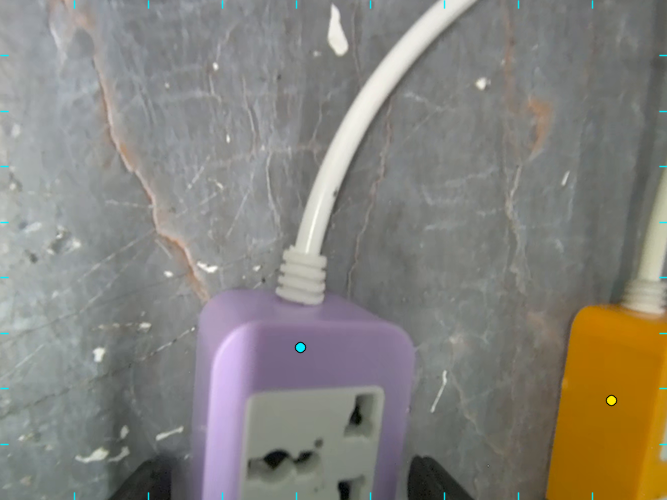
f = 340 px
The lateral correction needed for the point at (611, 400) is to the right.
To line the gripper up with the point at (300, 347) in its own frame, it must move 4.4 cm up.
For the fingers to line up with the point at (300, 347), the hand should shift 0.4 cm to the right.
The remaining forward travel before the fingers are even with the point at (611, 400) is 3.5 cm.
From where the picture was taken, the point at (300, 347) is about 7.1 cm away.
